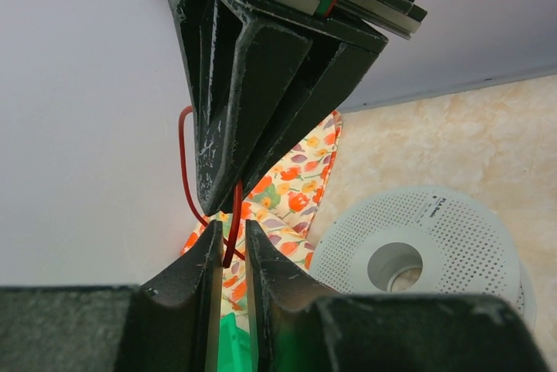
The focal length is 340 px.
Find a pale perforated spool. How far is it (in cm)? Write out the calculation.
Position in the image: (428, 217)
Endpoints: (327, 232), (517, 254)
Size in the image = √((517 − 327)² + (254 − 232)²) = 191 px
Actual size ≈ 18.5 cm
Depth = focal length × actual size ÷ size in the image = 340 × 18.5 ÷ 191 = 32.9 cm
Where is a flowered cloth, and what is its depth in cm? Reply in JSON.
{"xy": [282, 201], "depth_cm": 60.0}
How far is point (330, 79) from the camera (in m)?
0.107
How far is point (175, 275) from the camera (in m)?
0.086
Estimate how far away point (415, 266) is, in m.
0.356
